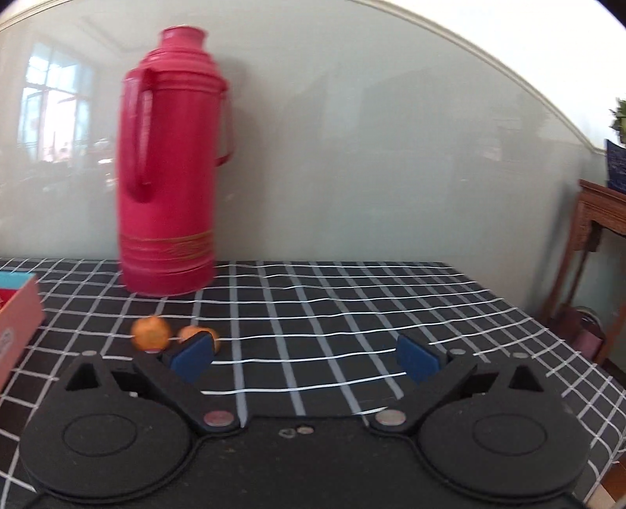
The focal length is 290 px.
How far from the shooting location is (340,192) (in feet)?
1.671

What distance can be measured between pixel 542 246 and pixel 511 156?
379mm

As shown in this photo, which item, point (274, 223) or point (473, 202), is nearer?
point (274, 223)

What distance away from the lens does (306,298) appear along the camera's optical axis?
1.278 feet

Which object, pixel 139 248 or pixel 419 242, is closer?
pixel 139 248

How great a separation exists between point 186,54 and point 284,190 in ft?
0.914

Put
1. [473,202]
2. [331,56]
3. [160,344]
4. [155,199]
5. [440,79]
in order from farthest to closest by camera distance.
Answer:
[473,202] > [440,79] > [331,56] > [155,199] > [160,344]

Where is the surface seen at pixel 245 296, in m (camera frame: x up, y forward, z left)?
(-0.040, 0.376, 0.079)

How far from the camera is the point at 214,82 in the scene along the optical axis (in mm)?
288

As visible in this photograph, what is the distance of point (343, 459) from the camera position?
4.5cm

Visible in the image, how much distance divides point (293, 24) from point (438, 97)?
325 millimetres

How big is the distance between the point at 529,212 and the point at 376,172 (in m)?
0.561

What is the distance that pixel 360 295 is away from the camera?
1.375 feet

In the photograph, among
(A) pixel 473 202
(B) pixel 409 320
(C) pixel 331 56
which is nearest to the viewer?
(B) pixel 409 320

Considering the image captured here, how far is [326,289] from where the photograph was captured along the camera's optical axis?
1.392 feet

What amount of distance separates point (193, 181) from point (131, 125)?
107 millimetres

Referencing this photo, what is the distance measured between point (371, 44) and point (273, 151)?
0.287 meters

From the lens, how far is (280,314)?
345 millimetres

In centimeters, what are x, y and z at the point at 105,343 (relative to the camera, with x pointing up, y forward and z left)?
(-7.9, 23.6, 20.2)

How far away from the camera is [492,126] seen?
539mm

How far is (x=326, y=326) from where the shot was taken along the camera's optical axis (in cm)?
33.2

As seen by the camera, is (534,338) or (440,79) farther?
(440,79)

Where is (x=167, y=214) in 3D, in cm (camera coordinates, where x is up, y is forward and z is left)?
(6.1, 31.5, 16.4)
